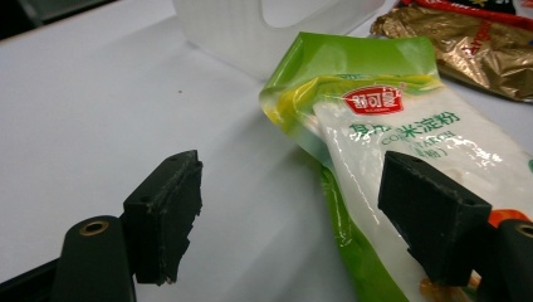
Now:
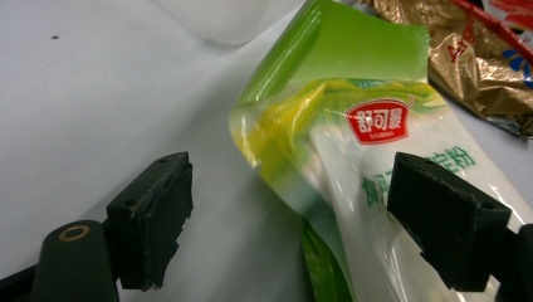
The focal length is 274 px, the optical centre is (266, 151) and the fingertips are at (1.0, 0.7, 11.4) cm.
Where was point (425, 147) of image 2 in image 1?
[417, 116]
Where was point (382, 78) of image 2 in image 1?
[373, 73]
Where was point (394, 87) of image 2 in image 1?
[382, 77]
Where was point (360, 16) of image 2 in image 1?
[350, 38]
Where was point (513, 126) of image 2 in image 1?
out of view
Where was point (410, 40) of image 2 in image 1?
[401, 47]
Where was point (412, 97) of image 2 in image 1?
[404, 84]
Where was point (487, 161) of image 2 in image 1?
[474, 117]
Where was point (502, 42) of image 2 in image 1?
[530, 34]
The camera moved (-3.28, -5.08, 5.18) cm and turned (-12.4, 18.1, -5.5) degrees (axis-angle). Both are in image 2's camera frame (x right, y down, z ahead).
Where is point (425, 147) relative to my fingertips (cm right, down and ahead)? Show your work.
In image 1: (417, 116)
Lens distortion: small
Corrected for the turn = (417, 116) rotated by (12.4, -18.1, 5.5) degrees = (327, 70)
Disparity in x = 327 - 425 = -98 px
Pixels from centre = 327 - 266 = 61 px
Depth = (focal length * move right - pixels from centre * move ahead) / disparity = (274 * (-3.28) - 61 * 5.18) / (-98) = (-898.72 - 315.98) / (-98) = -1214.7 / (-98) = 12.4 cm
Right of the camera = (x - centre x) * depth / focal length = (425 - 266) * 12.4 / 274 = 7.2 cm
Down from the camera = (y - centre y) * depth / focal length = (147 - 151) * 12.4 / 274 = -0.2 cm
Offset = (right, down, depth) - fingertips = (7.2, -0.2, 12.4) - (1.0, 0.7, 11.4) = (6.2, -0.9, 1.0) cm
Between the fingers? no
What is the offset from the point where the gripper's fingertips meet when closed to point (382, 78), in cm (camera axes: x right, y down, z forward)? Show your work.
In image 1: (373, 73)
Lens distortion: small
Corrected for the turn = (373, 73) rotated by (12.4, -18.1, 5.5) degrees = (296, 19)
Disparity in x = 296 - 382 = -86 px
Pixels from centre = 296 - 266 = 30 px
Depth = (focal length * move right - pixels from centre * move ahead) / disparity = (274 * (-3.28) - 30 * 5.18) / (-86) = (-898.72 - 155.4) / (-86) = -1054.12 / (-86) = 12.3 cm
Right of the camera = (x - centre x) * depth / focal length = (382 - 266) * 12.3 / 274 = 5.2 cm
Down from the camera = (y - centre y) * depth / focal length = (78 - 151) * 12.3 / 274 = -3.3 cm
Offset = (right, down, depth) - fingertips = (5.2, -3.3, 12.3) - (1.0, 0.7, 11.4) = (4.2, -4.0, 0.9) cm
Between the fingers? no
